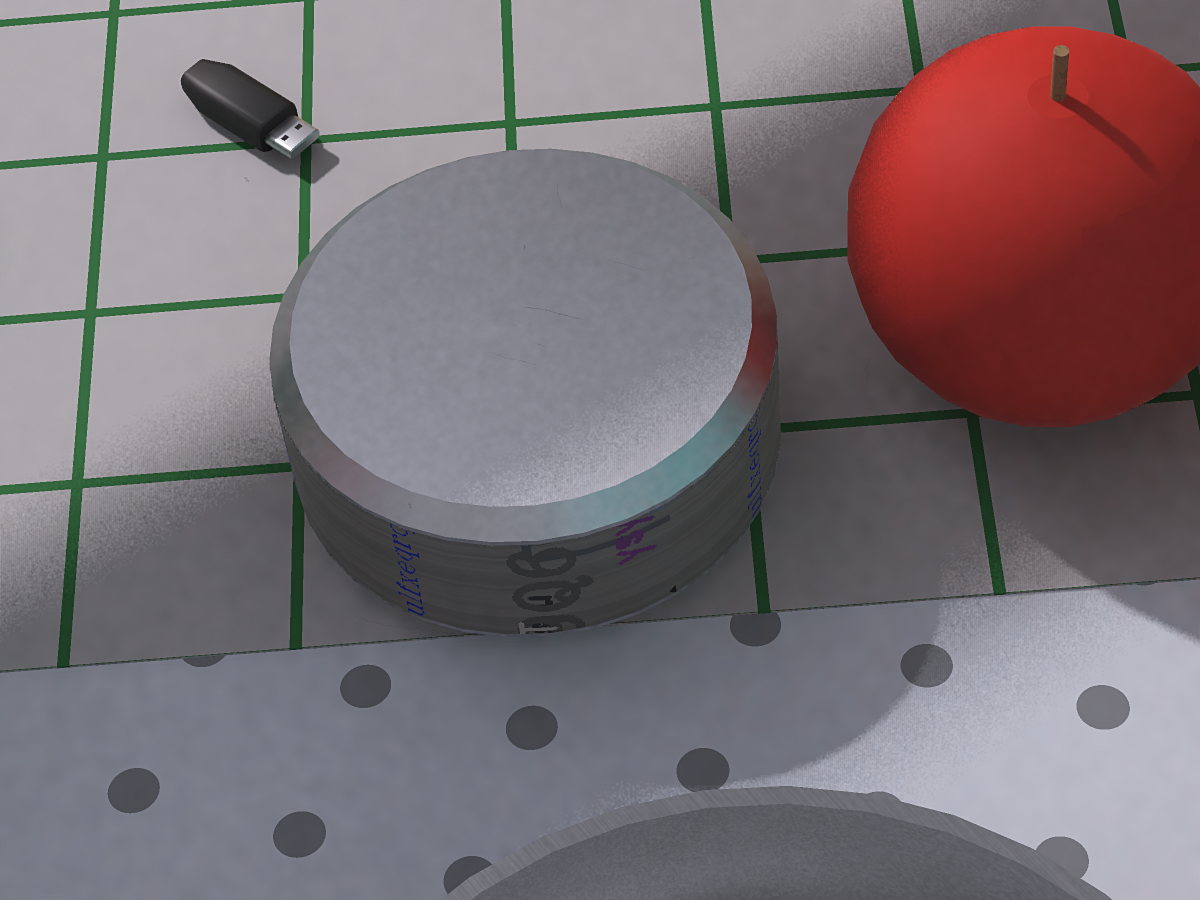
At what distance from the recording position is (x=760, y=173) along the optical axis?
556mm

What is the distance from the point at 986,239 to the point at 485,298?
0.277 ft

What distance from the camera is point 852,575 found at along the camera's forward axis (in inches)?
19.63

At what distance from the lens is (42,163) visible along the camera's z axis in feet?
1.871

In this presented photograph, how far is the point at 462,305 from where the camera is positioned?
495mm

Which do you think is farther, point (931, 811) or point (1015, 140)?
point (1015, 140)

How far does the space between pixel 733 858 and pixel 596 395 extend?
8.5 cm

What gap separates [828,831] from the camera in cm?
43.0

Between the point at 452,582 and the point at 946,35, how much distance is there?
6.50 inches

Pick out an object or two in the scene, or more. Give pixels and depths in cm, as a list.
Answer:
- can (529, 391): 48.3 cm

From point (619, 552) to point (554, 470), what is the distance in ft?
0.057

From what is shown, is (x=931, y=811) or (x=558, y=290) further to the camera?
(x=558, y=290)

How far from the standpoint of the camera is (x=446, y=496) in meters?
0.471

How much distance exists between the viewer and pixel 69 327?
1.787 ft

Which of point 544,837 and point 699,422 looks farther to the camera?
point 699,422

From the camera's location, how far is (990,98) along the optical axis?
18.84 inches

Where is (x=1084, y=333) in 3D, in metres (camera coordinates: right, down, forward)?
(0.077, -0.019, 0.473)

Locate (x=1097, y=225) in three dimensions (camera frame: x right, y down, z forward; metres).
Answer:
(0.078, -0.035, 0.468)
